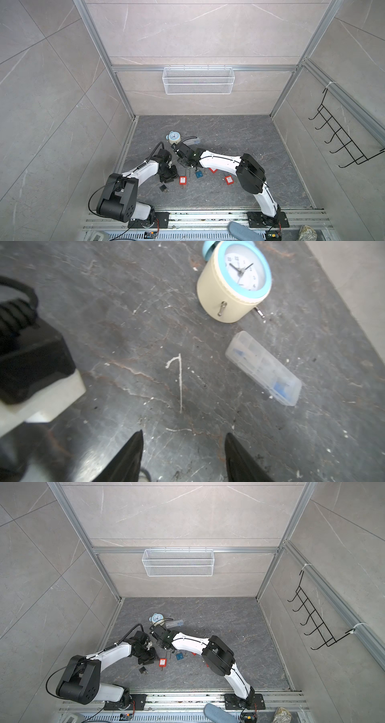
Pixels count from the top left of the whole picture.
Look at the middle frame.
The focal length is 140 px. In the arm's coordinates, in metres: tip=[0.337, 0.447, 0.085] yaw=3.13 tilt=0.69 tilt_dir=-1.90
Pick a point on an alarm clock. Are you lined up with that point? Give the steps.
Alarm clock: at (229, 293)
Going straight down, the gripper lands at: (167, 416)
Offset right in the image ≈ 0.060 m
Offset up in the image ≈ 0.130 m
Image right, in the arm's axes = (cos(yaw), sin(yaw)) = (cos(3.13), sin(3.13)) = (-1.000, 0.012)
Image up, in the arm's axes = (-sin(yaw), cos(yaw)) = (-0.012, -1.000)
Move = offset right * image right + offset up * image up = 0.060 * (-1.000, 0.012) + 0.130 * (-0.012, -1.000) = (-0.062, -0.129) m
Target = tip + move = (0.337, 0.447) + (-0.062, -0.129) = (0.275, 0.318) m
Distance to move = sqrt((-0.062)^2 + (-0.129)^2) = 0.143 m
Lined up (within 0.02 m)? 0.143 >= 0.02, so no
